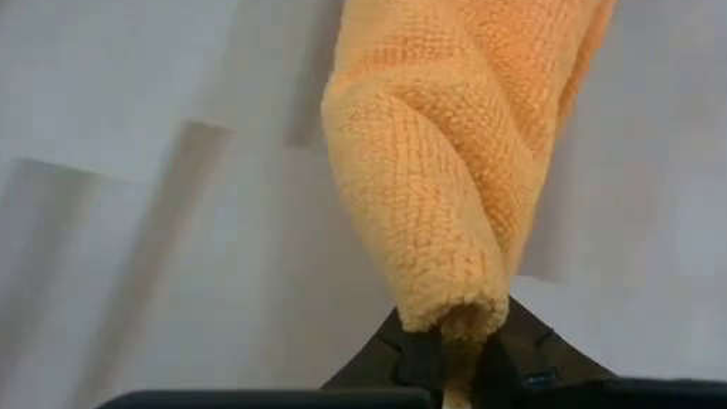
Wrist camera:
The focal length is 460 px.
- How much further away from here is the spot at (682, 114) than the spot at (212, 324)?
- 3.7 centimetres
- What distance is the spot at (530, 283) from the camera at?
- 15.0 centimetres
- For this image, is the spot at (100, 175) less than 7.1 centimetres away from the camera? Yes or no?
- No
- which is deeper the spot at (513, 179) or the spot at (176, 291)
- The spot at (176, 291)
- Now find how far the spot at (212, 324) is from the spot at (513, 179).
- 9.7 centimetres
